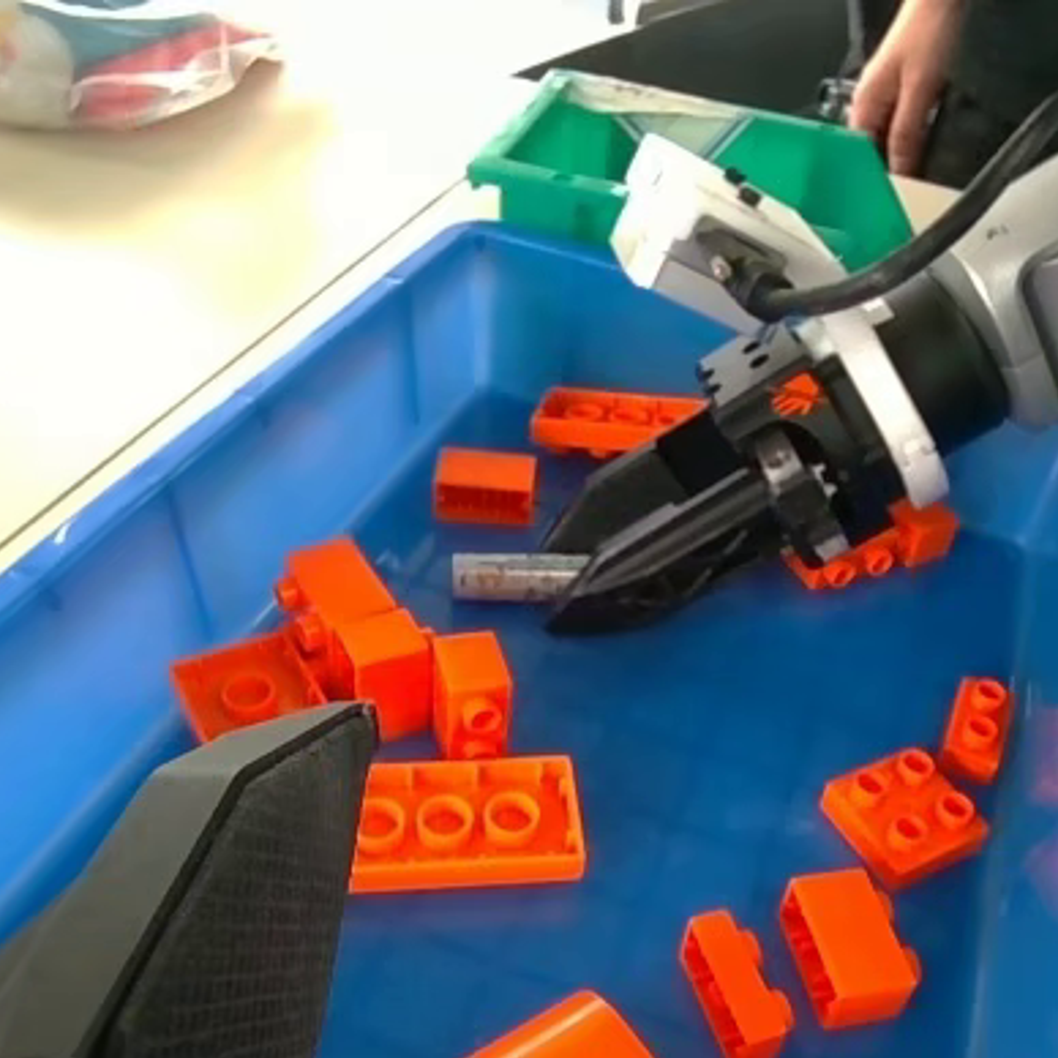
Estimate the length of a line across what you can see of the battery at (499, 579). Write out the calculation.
Actual span ≈ 3.3 cm
Edges: (451, 579), (573, 579)
Apparent span = 573 − 451 = 122 px
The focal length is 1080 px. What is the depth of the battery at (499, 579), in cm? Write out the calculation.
Distance = focal length × actual span / apparent span = 1080 × 3.3 / 122 = 29.2 cm
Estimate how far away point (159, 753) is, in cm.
25.0
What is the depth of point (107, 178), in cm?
47.9
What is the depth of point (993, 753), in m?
0.274
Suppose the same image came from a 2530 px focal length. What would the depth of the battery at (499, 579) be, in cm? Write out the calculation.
Distance = focal length × actual span / apparent span = 2530 × 3.3 / 122 = 68.4 cm
